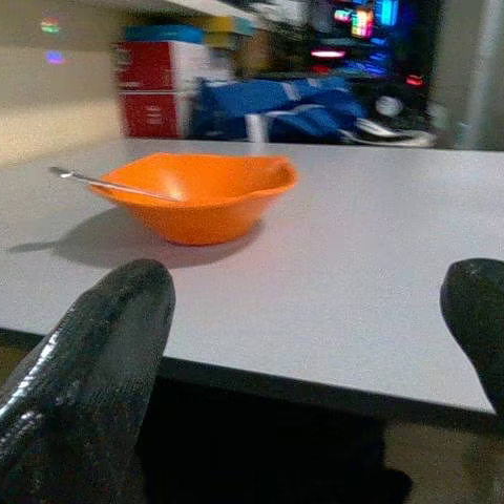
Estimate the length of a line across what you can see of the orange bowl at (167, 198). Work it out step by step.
Real span ≈ 13.9 cm
Endpoints: (104, 197), (271, 201)
Span in pixels = sqrt((271 - 104)^2 + (201 - 197)^2) = 167 px
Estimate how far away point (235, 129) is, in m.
0.90
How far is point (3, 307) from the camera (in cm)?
29.6
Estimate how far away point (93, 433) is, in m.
0.06
